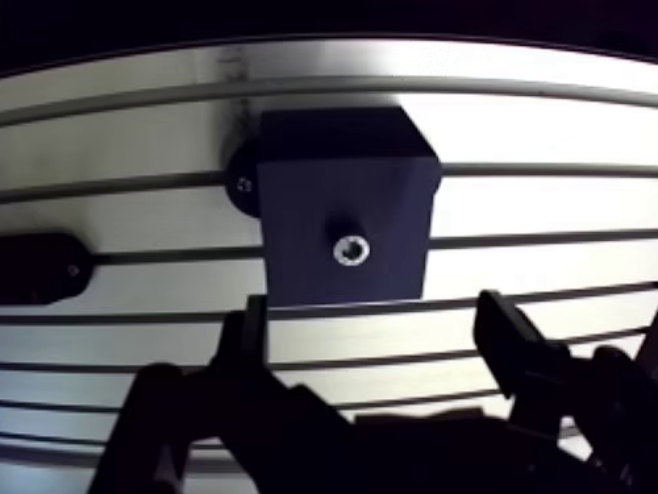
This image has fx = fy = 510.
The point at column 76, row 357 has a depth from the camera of 0.341 metres.
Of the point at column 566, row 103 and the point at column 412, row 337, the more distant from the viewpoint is the point at column 412, row 337.
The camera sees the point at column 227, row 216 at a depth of 0.289 metres.
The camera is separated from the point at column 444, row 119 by 0.267 metres.
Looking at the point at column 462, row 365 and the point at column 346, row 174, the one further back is the point at column 462, row 365.
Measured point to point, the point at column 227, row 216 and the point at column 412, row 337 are 0.158 metres apart.
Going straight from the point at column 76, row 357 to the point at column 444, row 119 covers 0.305 metres.
